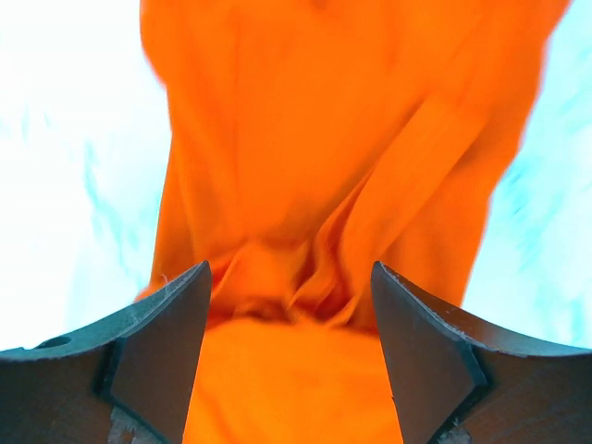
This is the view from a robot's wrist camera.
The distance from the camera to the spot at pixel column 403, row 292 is 10.7 cm.
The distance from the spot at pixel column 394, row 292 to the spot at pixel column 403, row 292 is 0.7 cm.
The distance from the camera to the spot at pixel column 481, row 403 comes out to 6.2 cm.
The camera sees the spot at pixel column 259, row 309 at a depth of 22.2 cm.
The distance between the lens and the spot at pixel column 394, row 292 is 11.4 cm.
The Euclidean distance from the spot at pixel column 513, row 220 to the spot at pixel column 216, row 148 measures 18.6 cm.
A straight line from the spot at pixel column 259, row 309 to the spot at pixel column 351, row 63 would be 15.7 cm long.
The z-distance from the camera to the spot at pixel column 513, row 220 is 21.5 cm.
